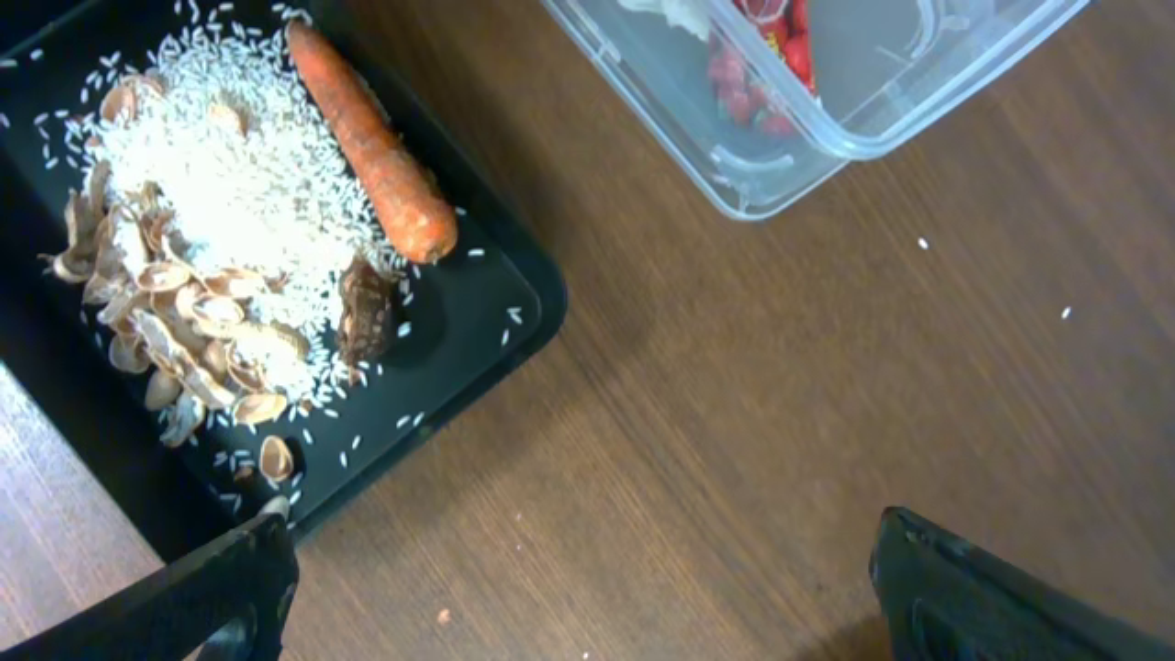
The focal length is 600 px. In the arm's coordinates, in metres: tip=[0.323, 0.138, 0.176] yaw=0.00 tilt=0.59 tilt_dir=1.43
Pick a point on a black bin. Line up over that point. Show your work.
Black bin: at (476, 322)
Spot straight below the gripper: (547, 452)
Offset right in the picture ≈ -0.035 m
Offset up in the picture ≈ 0.060 m
Picture right, in the arm's axes = (cos(yaw), sin(yaw)) = (cos(0.00), sin(0.00)) = (1.000, 0.000)
Picture up, in the arm's axes = (-sin(yaw), cos(yaw)) = (0.000, 1.000)
Move = offset right · picture right + offset up · picture up = -0.035 · (1.000, 0.000) + 0.060 · (0.000, 1.000) = (-0.035, 0.060) m
Goal = tip + move = (0.323, 0.138) + (-0.035, 0.060) = (0.288, 0.198) m
Distance to move = √((-0.035)² + 0.060²) = 0.069 m
Lined up already (within 0.02 m)? 0.069 ≥ 0.02, so no
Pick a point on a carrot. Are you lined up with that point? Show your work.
Carrot: at (368, 136)
Spot straight below the gripper: (547, 452)
Offset right in the picture ≈ -0.082 m
Offset up in the picture ≈ 0.137 m
Picture right, in the arm's axes = (cos(yaw), sin(yaw)) = (cos(0.00), sin(0.00)) = (1.000, 0.000)
Picture up, in the arm's axes = (-sin(yaw), cos(yaw)) = (0.000, 1.000)
Move = offset right · picture right + offset up · picture up = -0.082 · (1.000, 0.000) + 0.137 · (0.000, 1.000) = (-0.082, 0.137) m
Goal = tip + move = (0.323, 0.138) + (-0.082, 0.137) = (0.241, 0.275) m
Distance to move = √((-0.082)² + 0.137²) = 0.160 m
Lined up (within 0.02 m)? 0.160 ≥ 0.02, so no
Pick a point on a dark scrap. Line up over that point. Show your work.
Dark scrap: at (364, 314)
Spot straight below the gripper: (547, 452)
Offset right in the picture ≈ -0.081 m
Offset up in the picture ≈ 0.060 m
Picture right, in the arm's axes = (cos(yaw), sin(yaw)) = (cos(0.00), sin(0.00)) = (1.000, 0.000)
Picture up, in the arm's axes = (-sin(yaw), cos(yaw)) = (0.000, 1.000)
Move = offset right · picture right + offset up · picture up = -0.081 · (1.000, 0.000) + 0.060 · (0.000, 1.000) = (-0.081, 0.060) m
Goal = tip + move = (0.323, 0.138) + (-0.081, 0.060) = (0.242, 0.198) m
Distance to move = √((-0.081)² + 0.060²) = 0.101 m
Lined up already (within 0.02 m)? 0.101 ≥ 0.02, so no
